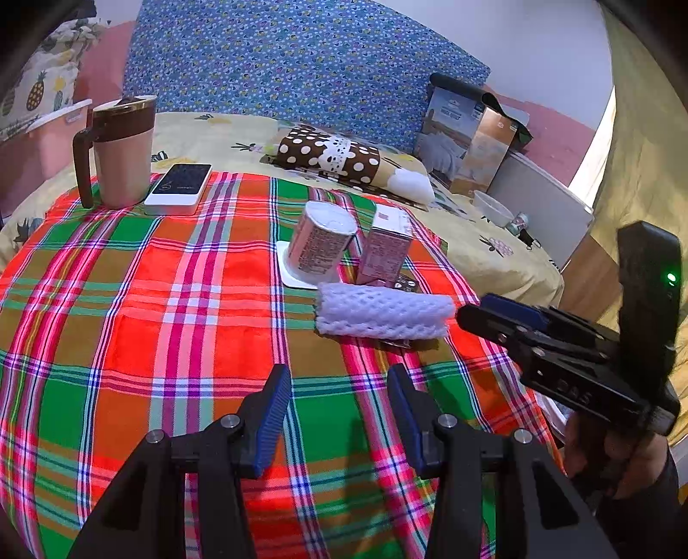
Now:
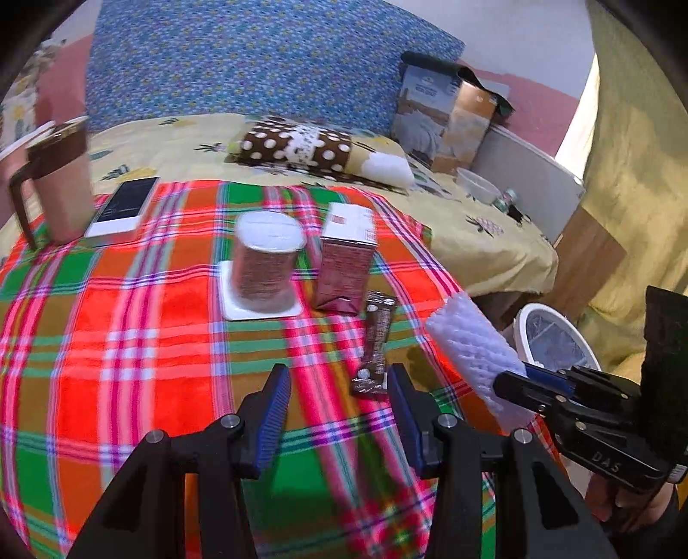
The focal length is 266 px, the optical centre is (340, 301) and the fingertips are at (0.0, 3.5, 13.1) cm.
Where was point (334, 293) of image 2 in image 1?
[375, 275]
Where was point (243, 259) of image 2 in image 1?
[308, 235]
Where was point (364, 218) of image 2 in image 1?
[402, 218]
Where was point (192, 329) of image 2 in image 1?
[253, 289]
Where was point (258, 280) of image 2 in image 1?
[318, 254]
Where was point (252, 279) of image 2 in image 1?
[314, 253]
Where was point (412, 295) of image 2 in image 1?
[433, 289]
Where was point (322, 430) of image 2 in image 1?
[360, 379]
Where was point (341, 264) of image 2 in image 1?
[385, 250]
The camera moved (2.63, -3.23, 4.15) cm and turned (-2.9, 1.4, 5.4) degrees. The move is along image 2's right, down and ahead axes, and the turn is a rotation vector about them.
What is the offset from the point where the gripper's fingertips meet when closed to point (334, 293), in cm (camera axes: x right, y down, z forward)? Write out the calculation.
Same point in image 1: (375, 275)
Lens distortion: small
Corrected for the turn = (375, 275) rotated by (2.9, -1.4, -5.4) degrees = (365, 259)
Disparity in y = 259 - 293 = -34 px
Pixels from centre = 259 - 301 = -42 px
Depth = (focal length * move down - pixels from centre * move ahead) / disparity = (266 * (-3.23) - (-42) * 4.15) / (-34) = (-859.18 - (-174.3)) / (-34) = -684.88 / (-34) = 20.1 cm
Right of the camera = (x - centre x) * depth / focal length = (334 - 340) * 20.1 / 266 = -0.5 cm
Down from the camera = (y - centre y) * depth / focal length = (293 - 301) * 20.1 / 266 = -0.6 cm
From the fingertips = (right, down, depth) - fingertips = (-0.5, -0.6, 20.1) - (0.0, 3.5, 13.1) = (-0.5, -4.1, 7.0) cm
Between the fingers? no
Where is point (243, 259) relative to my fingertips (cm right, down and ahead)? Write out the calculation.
Same point in image 1: (308, 235)
Lens distortion: too large to triangulate
Depth by eye: about 15.7 cm
Right of the camera: about -6.1 cm
Down from the camera: about -2.6 cm
From the fingertips = (right, down, depth) - fingertips = (-6.1, -2.6, 15.7) - (0.0, 3.5, 13.1) = (-6.1, -6.1, 2.6) cm
Between the fingers? no
